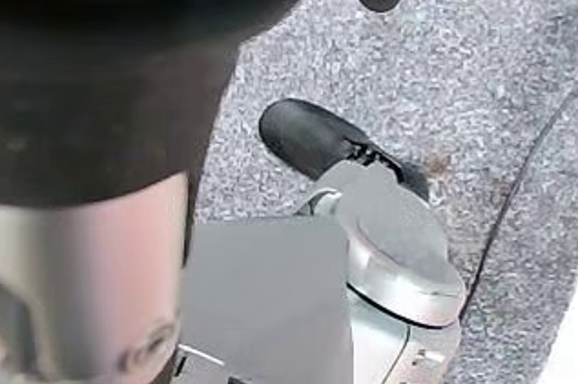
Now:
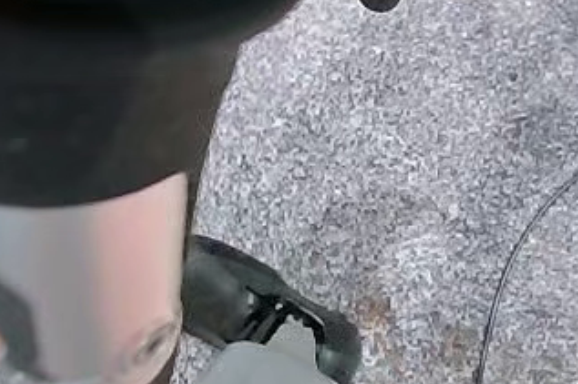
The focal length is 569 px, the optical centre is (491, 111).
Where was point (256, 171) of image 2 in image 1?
[343, 53]
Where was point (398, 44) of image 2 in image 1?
out of view
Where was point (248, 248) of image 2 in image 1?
[340, 112]
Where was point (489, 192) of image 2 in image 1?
[530, 77]
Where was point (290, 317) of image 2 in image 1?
[377, 160]
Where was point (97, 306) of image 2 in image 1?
on the gripper
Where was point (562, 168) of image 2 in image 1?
out of view
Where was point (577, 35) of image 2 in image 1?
out of view
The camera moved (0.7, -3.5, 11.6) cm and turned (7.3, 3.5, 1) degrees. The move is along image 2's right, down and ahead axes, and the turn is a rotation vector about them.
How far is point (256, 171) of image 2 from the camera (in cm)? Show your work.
In image 1: (343, 53)
Lens distortion: small
Corrected for the turn = (343, 53) rotated by (-7.3, -3.5, -1) degrees = (306, 128)
Shift in x = 306 - 256 = 50 px
Pixels from centre = 306 - 491 = -185 px
Depth = (focal length · move right - pixels from centre · move ahead) / shift = (569 · 0.7 - (-185) · 11.6) / 50 = (398.3 - (-2146)) / 50 = 2544.3 / 50 = 50.9 cm
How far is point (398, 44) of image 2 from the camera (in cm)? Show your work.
In image 1: out of view, so can't triangulate
Depth by eye ≈ 58.0 cm
